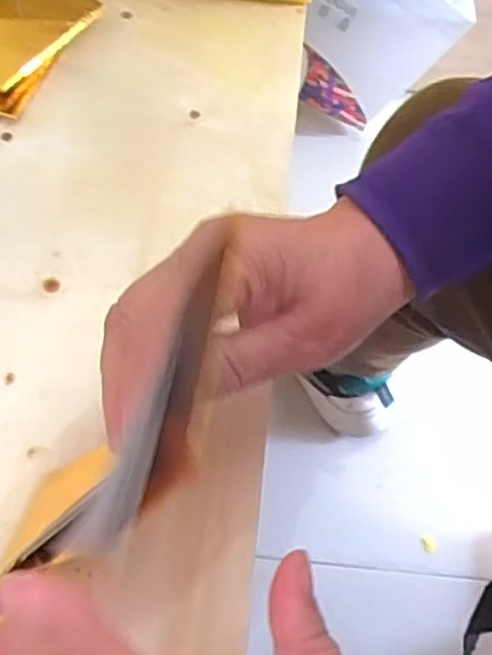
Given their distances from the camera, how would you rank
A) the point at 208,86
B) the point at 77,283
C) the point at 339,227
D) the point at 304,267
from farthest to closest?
the point at 208,86, the point at 77,283, the point at 339,227, the point at 304,267

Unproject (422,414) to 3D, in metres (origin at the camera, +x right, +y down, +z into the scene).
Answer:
(0.190, 0.094, 0.732)

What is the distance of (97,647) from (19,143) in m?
0.302

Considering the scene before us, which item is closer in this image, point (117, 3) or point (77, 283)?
point (77, 283)

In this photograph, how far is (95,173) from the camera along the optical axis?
1.218ft

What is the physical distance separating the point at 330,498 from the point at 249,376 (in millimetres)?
525

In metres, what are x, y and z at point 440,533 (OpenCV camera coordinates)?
(0.206, 0.219, 0.716)

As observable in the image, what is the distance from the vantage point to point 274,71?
17.31 inches

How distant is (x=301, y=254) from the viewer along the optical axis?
231 millimetres

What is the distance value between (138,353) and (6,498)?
0.109 metres

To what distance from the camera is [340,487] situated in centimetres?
72.9

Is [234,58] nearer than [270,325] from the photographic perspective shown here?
No

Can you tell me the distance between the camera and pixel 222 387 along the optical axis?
23.0cm

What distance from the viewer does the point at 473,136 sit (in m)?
0.265

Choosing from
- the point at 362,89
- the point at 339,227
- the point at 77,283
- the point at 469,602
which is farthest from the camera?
the point at 362,89

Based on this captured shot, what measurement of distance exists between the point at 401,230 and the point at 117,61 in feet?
0.837

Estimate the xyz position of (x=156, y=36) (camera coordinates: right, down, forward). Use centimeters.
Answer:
(-5.9, -19.1, 44.4)

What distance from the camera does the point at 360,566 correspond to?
27.05 inches

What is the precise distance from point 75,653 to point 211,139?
30.3 centimetres

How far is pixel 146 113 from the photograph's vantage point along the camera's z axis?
1.310 feet

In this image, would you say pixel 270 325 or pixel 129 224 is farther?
pixel 129 224

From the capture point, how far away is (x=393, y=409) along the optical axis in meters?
0.732

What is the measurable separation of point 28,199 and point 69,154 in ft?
0.118
